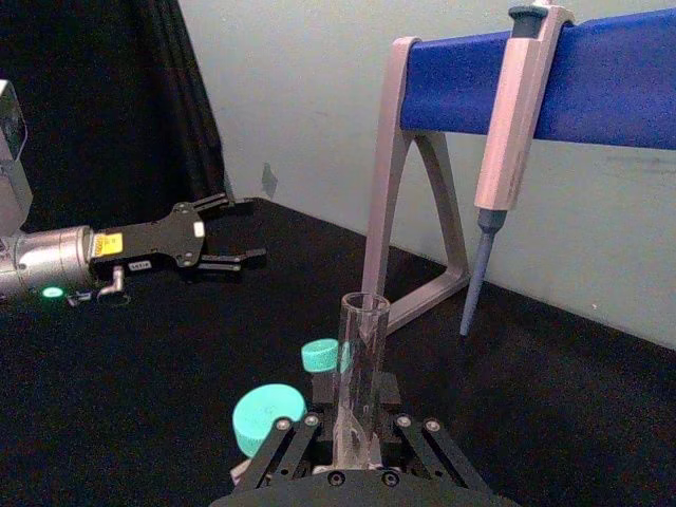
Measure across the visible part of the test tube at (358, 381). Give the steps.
True size ≈ 1.6 cm
Opposite edges: (333, 379), (380, 383)
Size in pixels = √((380 − 333)² + (383 − 379)²) = 47 px
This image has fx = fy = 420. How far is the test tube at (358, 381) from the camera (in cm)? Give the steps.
Distance = focal length × true size ÷ size in pixels = 420 × 1.6 ÷ 47 = 14.3 cm
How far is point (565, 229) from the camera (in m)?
0.406
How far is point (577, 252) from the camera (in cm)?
40.6
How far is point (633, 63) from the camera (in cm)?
22.2
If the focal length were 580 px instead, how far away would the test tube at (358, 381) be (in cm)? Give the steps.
Distance = focal length × true size ÷ size in pixels = 580 × 1.6 ÷ 47 = 19.7 cm
